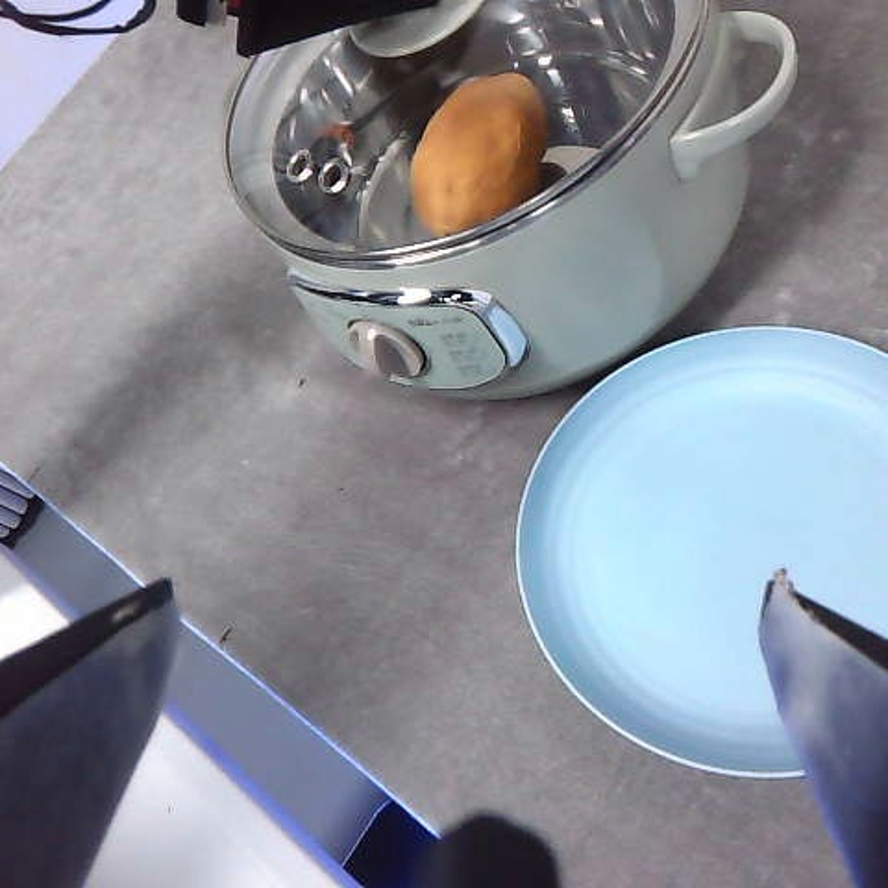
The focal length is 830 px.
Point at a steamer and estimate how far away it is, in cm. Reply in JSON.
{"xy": [568, 280], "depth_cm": 35.9}
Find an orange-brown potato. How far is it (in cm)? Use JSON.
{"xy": [478, 154], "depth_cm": 40.7}
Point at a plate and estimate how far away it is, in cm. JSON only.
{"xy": [763, 546], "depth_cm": 36.8}
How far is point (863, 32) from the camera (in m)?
0.478
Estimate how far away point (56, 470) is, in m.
0.572
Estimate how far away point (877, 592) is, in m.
0.342
